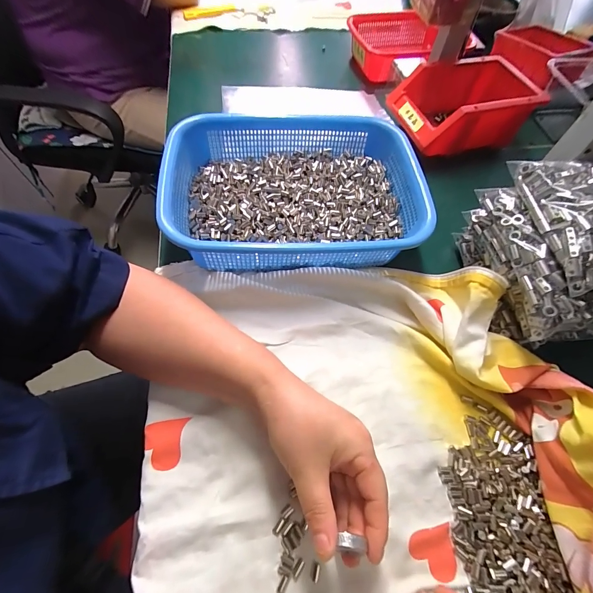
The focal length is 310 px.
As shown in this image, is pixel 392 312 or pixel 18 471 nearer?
pixel 18 471

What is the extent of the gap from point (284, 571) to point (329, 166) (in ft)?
1.389

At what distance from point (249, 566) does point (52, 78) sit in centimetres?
109.4

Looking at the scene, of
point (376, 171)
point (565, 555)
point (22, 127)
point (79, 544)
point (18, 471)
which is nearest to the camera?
point (18, 471)

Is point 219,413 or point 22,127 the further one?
point 22,127

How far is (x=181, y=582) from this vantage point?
0.768 ft

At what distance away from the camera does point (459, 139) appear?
18.00 inches

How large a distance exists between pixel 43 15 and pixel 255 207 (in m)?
0.804

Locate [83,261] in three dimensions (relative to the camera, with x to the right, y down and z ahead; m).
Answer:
(-0.170, -0.028, 0.249)

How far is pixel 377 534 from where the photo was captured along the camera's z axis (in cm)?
20.8

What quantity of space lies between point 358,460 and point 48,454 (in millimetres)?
216

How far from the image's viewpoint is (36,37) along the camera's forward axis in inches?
28.86

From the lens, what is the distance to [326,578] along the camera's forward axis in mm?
245

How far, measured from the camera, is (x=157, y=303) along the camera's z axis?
0.268 meters

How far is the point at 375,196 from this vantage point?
397 millimetres

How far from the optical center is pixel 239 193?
38.4 centimetres

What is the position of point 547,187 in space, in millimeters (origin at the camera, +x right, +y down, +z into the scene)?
(230, -100, 287)

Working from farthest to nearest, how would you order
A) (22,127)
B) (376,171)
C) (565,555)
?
(22,127) > (376,171) > (565,555)

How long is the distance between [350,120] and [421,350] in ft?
0.989

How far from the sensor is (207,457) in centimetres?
27.4

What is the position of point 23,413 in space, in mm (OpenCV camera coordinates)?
(-183, 79, 210)

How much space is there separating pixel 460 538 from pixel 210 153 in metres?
0.486
